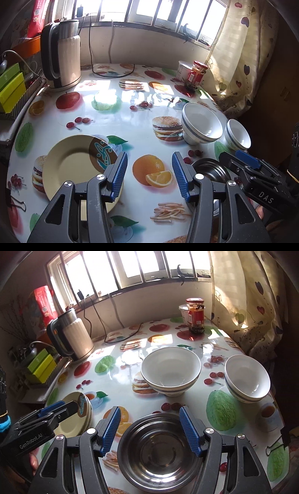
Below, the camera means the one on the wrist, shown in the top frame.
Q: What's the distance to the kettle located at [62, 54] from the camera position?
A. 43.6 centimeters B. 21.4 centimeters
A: B
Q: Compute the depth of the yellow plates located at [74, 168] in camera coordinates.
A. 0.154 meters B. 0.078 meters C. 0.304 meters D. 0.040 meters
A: A
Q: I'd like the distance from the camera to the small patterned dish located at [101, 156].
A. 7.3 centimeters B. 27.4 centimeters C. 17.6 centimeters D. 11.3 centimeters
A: C
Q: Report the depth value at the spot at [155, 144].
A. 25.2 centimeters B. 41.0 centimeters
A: A
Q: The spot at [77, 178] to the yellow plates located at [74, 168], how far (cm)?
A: 1.8 centimeters
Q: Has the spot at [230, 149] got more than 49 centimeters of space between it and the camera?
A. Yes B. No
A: B
